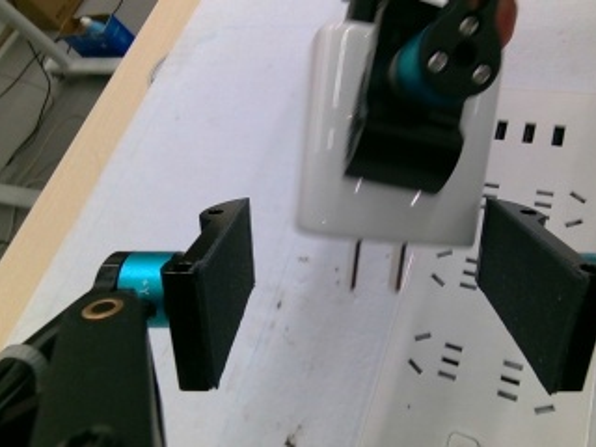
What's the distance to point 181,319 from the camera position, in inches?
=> 2.7 inches
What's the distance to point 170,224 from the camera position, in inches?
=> 12.3 inches
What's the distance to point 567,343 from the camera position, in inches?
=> 2.7 inches
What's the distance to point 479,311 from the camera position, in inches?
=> 7.0 inches
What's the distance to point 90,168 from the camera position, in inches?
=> 15.7 inches
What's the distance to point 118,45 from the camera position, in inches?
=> 74.5 inches
